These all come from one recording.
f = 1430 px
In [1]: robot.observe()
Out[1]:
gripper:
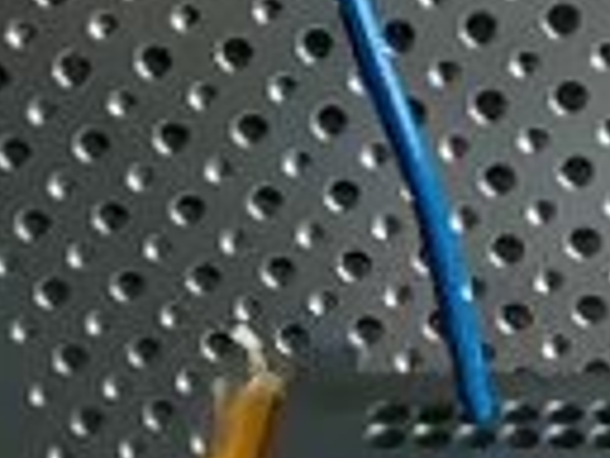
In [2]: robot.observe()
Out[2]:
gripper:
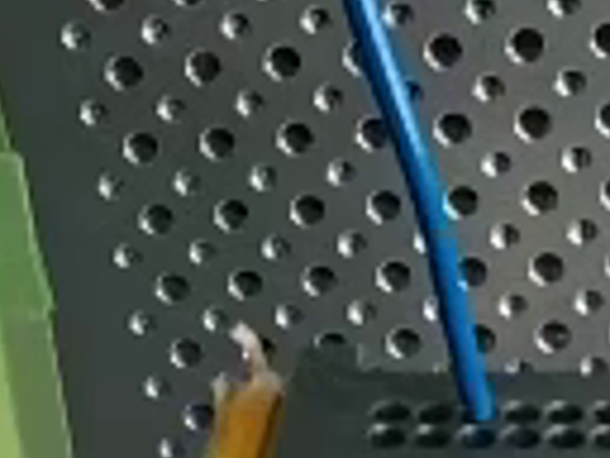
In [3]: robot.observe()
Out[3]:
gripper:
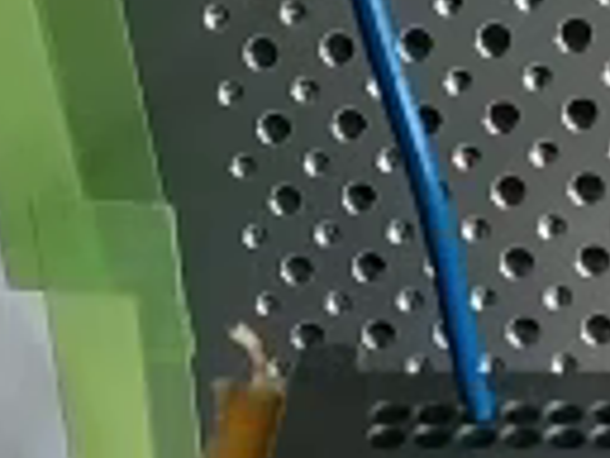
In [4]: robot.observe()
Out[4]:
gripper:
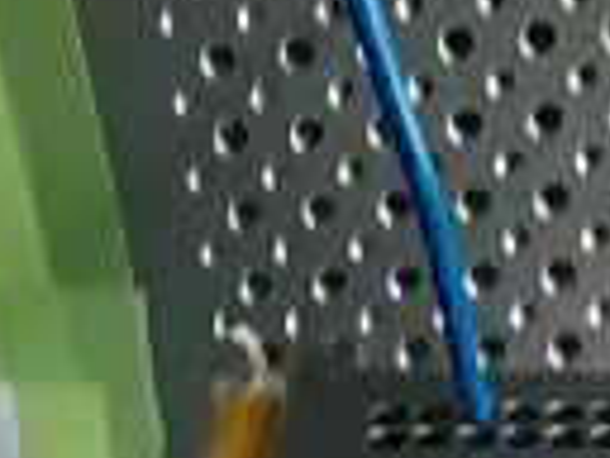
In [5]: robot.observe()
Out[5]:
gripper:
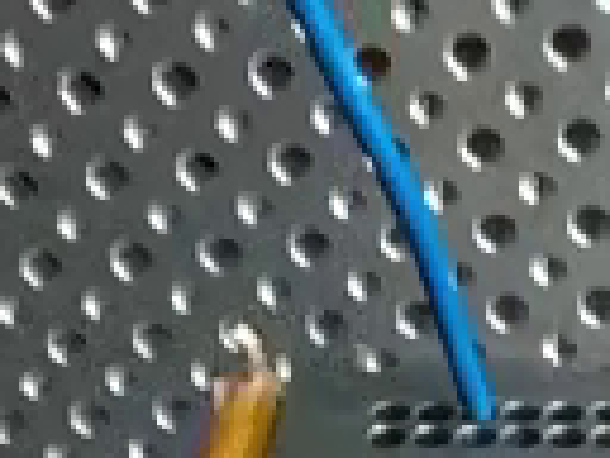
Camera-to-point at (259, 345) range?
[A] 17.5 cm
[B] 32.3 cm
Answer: [B] 32.3 cm
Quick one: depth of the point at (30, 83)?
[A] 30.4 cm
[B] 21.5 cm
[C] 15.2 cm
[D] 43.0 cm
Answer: [A] 30.4 cm
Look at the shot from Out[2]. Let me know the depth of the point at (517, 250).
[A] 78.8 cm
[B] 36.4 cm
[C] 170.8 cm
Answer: [B] 36.4 cm
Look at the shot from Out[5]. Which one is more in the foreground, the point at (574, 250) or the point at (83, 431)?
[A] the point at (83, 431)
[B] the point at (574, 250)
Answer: [B] the point at (574, 250)
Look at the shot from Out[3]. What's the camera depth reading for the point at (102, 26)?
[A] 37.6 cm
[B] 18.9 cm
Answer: [A] 37.6 cm
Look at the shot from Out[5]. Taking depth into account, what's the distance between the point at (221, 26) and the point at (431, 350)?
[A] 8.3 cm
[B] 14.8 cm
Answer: [A] 8.3 cm
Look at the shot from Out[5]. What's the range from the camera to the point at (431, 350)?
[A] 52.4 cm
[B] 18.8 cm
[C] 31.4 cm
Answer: [C] 31.4 cm
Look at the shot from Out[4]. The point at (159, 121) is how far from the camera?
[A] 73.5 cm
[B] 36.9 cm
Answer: [B] 36.9 cm
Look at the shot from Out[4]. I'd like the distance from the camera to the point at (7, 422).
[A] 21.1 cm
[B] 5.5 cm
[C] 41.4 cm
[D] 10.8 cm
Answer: [C] 41.4 cm
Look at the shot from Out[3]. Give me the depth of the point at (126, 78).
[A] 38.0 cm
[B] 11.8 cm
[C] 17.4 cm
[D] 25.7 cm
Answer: [A] 38.0 cm
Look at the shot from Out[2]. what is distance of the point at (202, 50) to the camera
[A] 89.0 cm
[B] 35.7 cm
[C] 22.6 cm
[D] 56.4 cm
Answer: [B] 35.7 cm
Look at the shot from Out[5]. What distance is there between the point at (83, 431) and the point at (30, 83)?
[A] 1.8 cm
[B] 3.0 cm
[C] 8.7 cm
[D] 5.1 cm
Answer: [C] 8.7 cm
